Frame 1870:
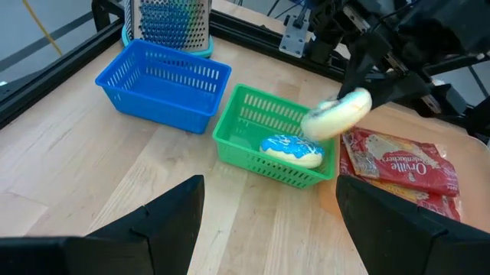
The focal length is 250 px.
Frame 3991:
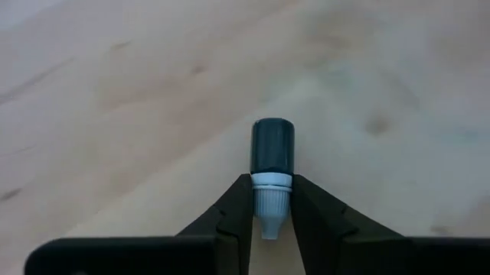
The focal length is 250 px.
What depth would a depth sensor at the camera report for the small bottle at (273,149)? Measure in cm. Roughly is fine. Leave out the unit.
10

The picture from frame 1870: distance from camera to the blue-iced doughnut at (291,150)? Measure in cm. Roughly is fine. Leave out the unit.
30

